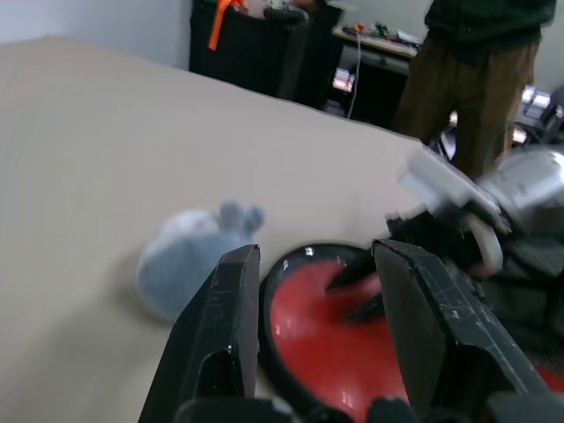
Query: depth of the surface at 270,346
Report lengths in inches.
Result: Maybe 8.5in.
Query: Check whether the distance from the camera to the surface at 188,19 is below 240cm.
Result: Yes.
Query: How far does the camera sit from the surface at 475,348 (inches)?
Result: It's 2.4in away.
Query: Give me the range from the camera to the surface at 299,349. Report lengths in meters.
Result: Roughly 0.221m.
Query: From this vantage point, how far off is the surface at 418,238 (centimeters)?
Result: It's 23.2cm away.
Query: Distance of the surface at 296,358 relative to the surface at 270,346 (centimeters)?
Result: Best guess: 1.8cm.
